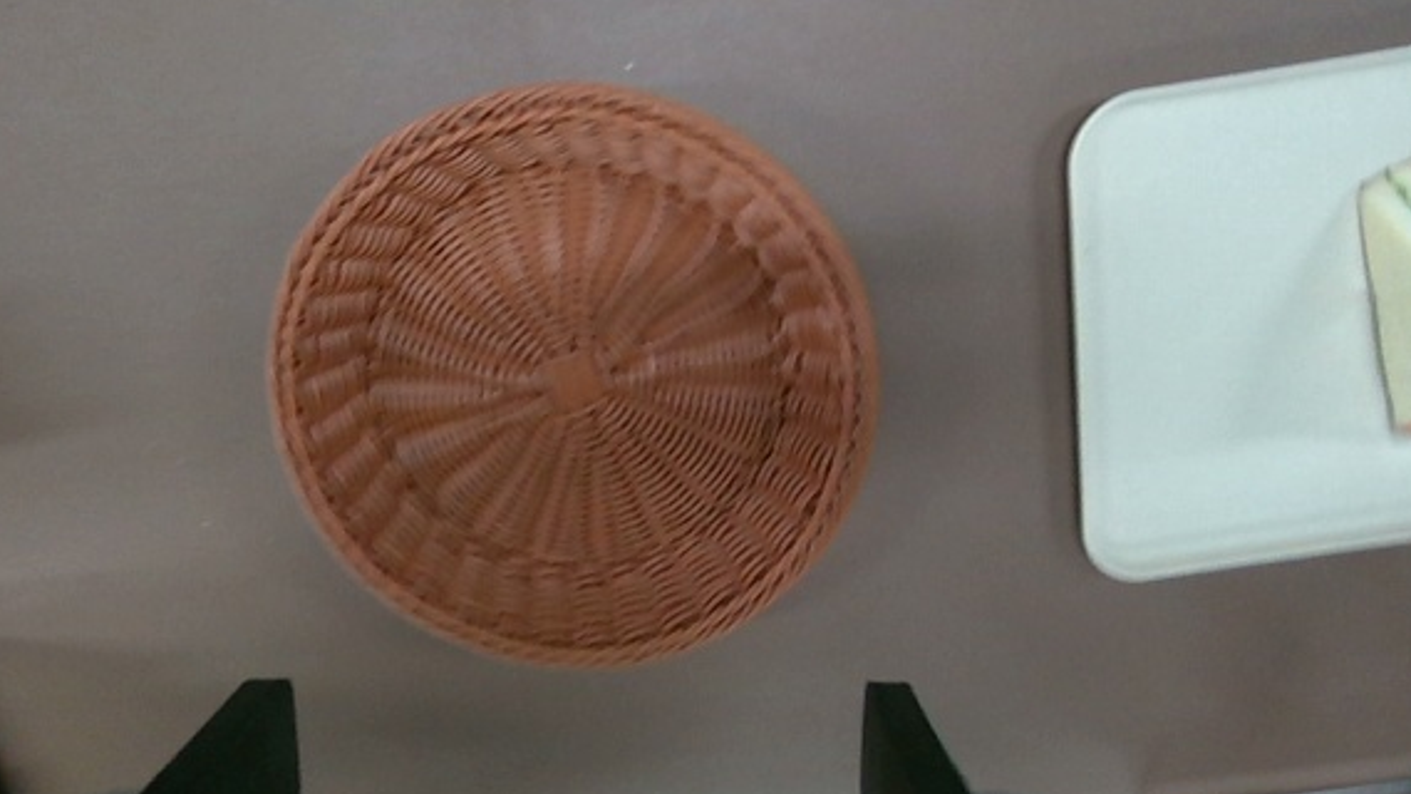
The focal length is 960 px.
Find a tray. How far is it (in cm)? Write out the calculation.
Location: (1211, 326)
Endpoints: (1253, 72), (1271, 561)
Apparent size = sqrt((1271 - 1253)^2 + (561 - 72)^2) = 489 px
Real size ≈ 26.9 cm
Distance from the camera = focal length * real size / apparent size = 960 * 26.9 / 489 = 52.8 cm
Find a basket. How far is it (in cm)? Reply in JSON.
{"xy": [574, 375], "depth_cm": 50.4}
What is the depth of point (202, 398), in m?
0.523
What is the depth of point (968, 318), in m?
0.510
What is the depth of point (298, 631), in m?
0.564
